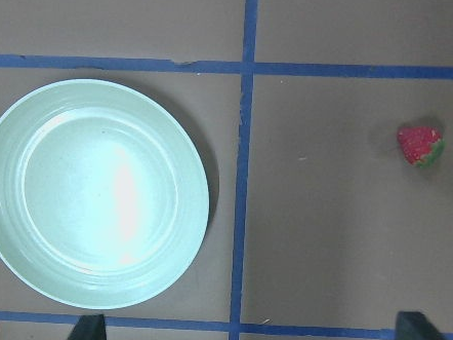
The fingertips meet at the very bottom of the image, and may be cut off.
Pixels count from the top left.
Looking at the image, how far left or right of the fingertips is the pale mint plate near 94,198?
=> Left 12.3cm
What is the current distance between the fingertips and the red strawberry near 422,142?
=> 27.6cm
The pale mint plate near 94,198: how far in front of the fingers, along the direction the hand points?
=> 26.1cm
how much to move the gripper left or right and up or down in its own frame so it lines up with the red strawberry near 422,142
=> Right 14.5cm, up 4.3cm
